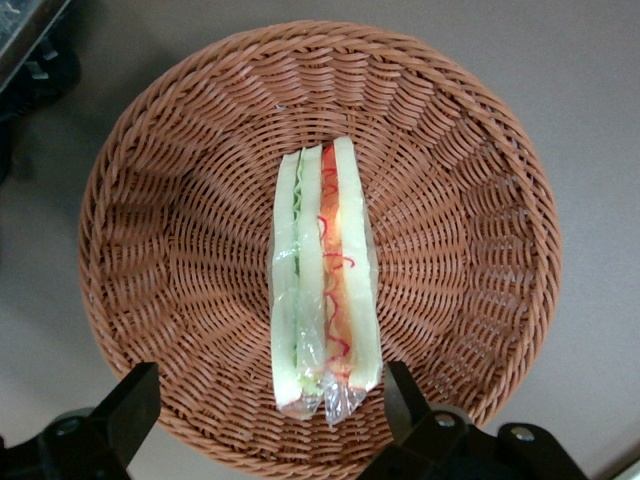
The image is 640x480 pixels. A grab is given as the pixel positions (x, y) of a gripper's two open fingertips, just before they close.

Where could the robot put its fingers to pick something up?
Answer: [[256, 325], [394, 301]]

